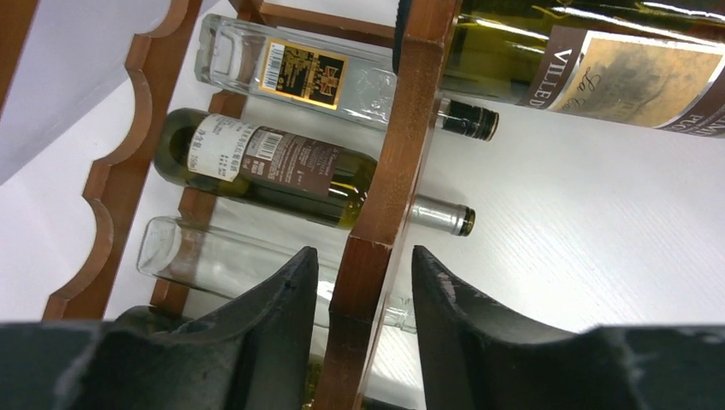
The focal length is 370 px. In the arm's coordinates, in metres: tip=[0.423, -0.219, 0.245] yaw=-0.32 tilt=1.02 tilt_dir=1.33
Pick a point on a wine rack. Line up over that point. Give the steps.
Wine rack: at (116, 175)
Spot straight below the gripper: (363, 252)
Offset right in the picture: about -0.185 m
Offset up in the picture: about 0.055 m
Picture right, in the arm's axes = (cos(yaw), sin(yaw)) = (cos(-0.32), sin(-0.32)) = (0.949, -0.315)
Picture up, in the arm's axes = (-sin(yaw), cos(yaw)) = (0.315, 0.949)
Move = offset right * picture right + offset up * picture up = -0.185 * (0.949, -0.315) + 0.055 * (0.315, 0.949) = (-0.158, 0.110) m
New position = tip + move = (0.423, -0.219) + (-0.158, 0.110) = (0.265, -0.109) m
Length of the move = sqrt((-0.158)^2 + 0.110^2) = 0.193 m
Lined up already (within 0.02 m)? 0.193 >= 0.02, so no
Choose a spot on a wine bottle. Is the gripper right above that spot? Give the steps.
Wine bottle: at (610, 60)
Spot straight below the gripper: (363, 252)
Offset right in the picture: about 0.111 m
Offset up in the picture: about 0.085 m
Picture right, in the arm's axes = (cos(yaw), sin(yaw)) = (cos(-0.32), sin(-0.32)) = (0.949, -0.315)
Picture up, in the arm's axes = (-sin(yaw), cos(yaw)) = (0.315, 0.949)
Move = offset right * picture right + offset up * picture up = 0.111 * (0.949, -0.315) + 0.085 * (0.315, 0.949) = (0.132, 0.046) m
New position = tip + move = (0.423, -0.219) + (0.132, 0.046) = (0.555, -0.173) m
Length of the move = sqrt(0.132^2 + 0.046^2) = 0.140 m
Lined up (within 0.02 m)? 0.140 >= 0.02, so no
